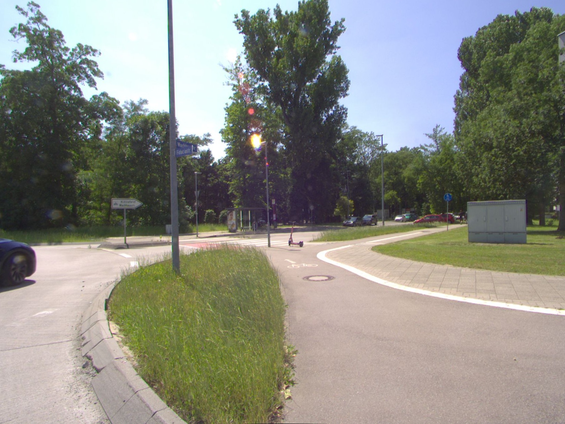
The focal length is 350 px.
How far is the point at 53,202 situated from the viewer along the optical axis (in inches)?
1231

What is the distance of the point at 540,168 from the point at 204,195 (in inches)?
1948

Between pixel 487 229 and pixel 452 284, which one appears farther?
pixel 487 229

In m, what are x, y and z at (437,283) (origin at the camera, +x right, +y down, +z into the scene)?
(3.14, 1.40, 7.03)

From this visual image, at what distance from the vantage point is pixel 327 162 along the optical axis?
57.3m

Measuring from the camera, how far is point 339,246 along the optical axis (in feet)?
52.5

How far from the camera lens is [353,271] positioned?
8.92 metres

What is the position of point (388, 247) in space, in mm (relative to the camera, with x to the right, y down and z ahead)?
(4365, 1405, 14287)

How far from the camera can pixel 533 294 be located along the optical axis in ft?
19.1

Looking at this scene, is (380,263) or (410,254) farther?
(410,254)

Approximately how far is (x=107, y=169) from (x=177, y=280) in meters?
34.1

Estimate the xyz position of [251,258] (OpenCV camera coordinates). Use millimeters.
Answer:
(-789, 1150, 8911)

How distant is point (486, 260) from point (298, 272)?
5.18m

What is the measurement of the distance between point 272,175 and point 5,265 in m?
36.1

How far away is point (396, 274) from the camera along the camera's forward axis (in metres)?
8.18

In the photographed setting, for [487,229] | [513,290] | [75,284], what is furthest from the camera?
[487,229]

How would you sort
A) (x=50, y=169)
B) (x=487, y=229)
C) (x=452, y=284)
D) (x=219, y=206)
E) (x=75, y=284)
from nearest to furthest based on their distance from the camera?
(x=452, y=284) → (x=75, y=284) → (x=487, y=229) → (x=50, y=169) → (x=219, y=206)

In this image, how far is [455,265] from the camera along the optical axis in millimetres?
9045

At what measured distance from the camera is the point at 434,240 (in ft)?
57.9

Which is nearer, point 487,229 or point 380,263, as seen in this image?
point 380,263

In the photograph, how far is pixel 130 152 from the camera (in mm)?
34255

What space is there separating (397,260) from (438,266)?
61.1 inches

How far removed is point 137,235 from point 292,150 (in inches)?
1116
